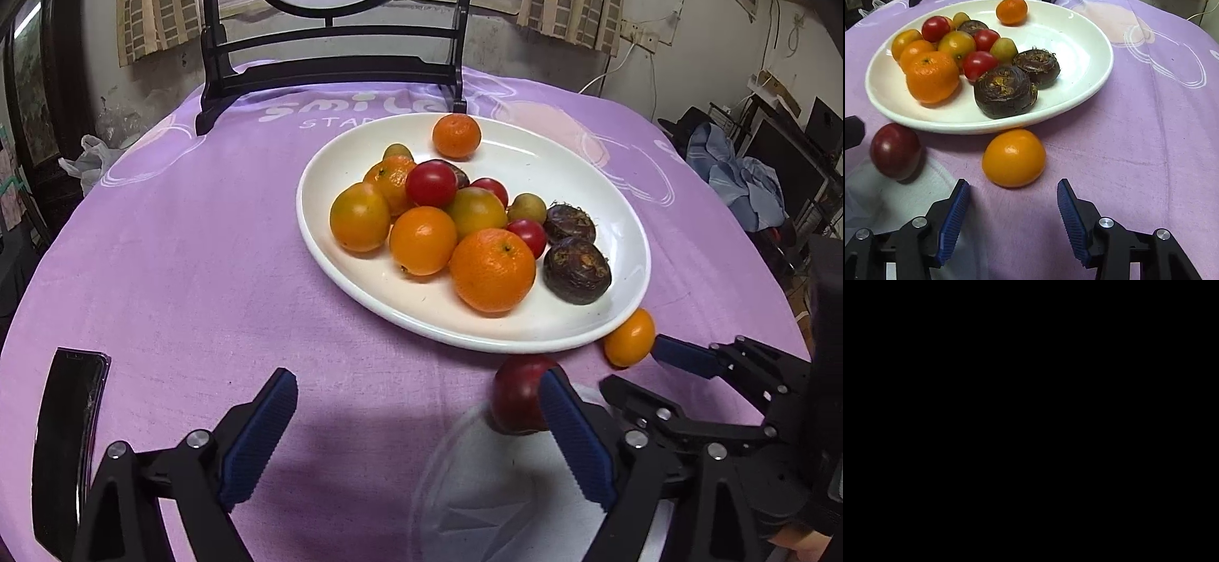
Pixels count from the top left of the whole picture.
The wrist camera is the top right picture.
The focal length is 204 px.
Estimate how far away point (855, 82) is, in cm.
20.6
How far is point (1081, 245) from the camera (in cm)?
6.9
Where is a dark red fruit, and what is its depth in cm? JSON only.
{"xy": [896, 151], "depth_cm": 11.1}
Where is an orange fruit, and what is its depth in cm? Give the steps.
Location: (1013, 158)
Edge pixels: (984, 174), (1043, 145)
Span in the image = sqrt((1043 - 984)^2 + (174 - 145)^2) = 66 px
Physical span: about 3.9 cm
Distance = focal length * physical span / span in the image = 204 * 3.9 / 66 = 12.1 cm
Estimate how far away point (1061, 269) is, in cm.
9.6
